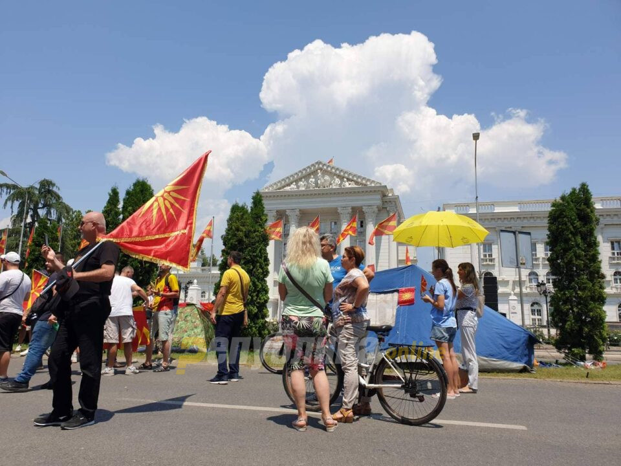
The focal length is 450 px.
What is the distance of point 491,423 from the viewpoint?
14.0 feet

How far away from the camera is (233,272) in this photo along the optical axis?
269 inches

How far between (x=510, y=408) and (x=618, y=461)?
6.10 ft

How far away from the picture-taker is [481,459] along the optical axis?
3205 mm

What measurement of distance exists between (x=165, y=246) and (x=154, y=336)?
4.06m

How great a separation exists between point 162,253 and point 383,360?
2573mm

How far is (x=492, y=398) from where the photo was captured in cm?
575

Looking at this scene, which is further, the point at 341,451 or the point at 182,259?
the point at 182,259

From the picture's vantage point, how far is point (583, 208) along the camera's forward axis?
1253 centimetres

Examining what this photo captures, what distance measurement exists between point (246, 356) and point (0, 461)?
313 inches

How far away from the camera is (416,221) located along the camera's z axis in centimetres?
732

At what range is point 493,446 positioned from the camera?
11.5 ft

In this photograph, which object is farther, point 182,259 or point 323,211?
point 323,211

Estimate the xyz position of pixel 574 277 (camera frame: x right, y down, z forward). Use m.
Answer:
(7.29, 1.23, 12.39)

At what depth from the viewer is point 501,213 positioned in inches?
1854

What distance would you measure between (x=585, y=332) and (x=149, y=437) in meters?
11.9

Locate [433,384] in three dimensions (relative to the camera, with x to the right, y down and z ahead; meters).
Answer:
(1.15, 1.42, 4.20)

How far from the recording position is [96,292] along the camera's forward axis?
396 centimetres

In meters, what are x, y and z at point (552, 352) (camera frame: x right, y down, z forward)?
(8.57, 4.22, 15.85)

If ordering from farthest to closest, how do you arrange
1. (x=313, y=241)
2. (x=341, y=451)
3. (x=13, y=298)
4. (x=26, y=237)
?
(x=26, y=237), (x=13, y=298), (x=313, y=241), (x=341, y=451)

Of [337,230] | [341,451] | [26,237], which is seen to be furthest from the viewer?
[337,230]

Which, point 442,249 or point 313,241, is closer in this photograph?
point 313,241

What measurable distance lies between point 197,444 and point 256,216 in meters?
24.8
